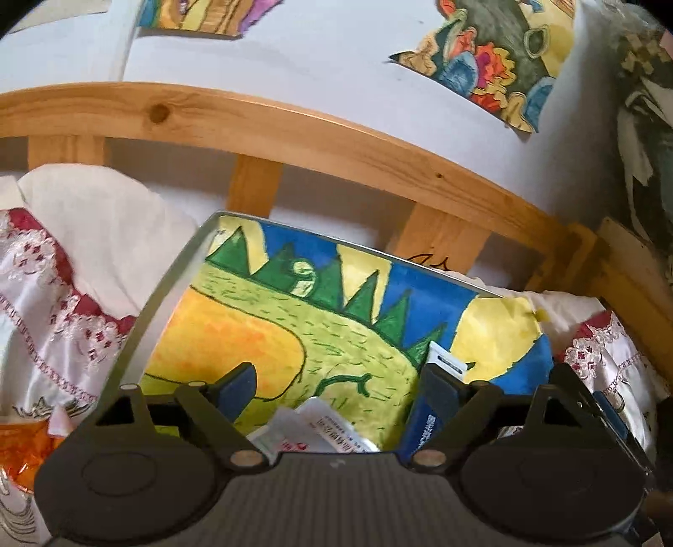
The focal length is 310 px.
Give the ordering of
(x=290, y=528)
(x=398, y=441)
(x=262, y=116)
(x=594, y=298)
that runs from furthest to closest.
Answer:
(x=594, y=298) → (x=262, y=116) → (x=398, y=441) → (x=290, y=528)

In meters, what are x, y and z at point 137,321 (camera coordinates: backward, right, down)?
(-0.186, -0.141, 0.021)

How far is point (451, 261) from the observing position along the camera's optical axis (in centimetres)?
37.3

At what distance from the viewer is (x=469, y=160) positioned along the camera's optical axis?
0.361 metres

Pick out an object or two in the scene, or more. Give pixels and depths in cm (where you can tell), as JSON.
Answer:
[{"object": "metal tray", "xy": [168, 290], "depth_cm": 22.2}, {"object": "dark blue stick packet", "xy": [429, 404]}, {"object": "orange wrapper", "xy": [30, 446]}, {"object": "wooden bed rail", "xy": [295, 131], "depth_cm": 25.2}]

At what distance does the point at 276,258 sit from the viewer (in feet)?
0.934

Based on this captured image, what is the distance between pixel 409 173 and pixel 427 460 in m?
0.288

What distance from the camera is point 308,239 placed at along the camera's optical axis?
28.7cm

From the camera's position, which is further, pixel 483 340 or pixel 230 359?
pixel 483 340

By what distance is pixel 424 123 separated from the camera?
0.325 meters

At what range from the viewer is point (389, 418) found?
0.737ft

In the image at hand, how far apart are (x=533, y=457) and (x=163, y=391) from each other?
22.2cm

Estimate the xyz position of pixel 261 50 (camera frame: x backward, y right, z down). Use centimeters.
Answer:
(-24.7, -8.0, -25.3)

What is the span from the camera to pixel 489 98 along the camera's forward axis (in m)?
0.310

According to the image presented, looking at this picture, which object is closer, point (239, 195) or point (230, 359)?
point (230, 359)

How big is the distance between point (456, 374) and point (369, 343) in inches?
3.30

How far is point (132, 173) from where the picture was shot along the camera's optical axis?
0.246 metres

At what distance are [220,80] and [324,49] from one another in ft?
0.379
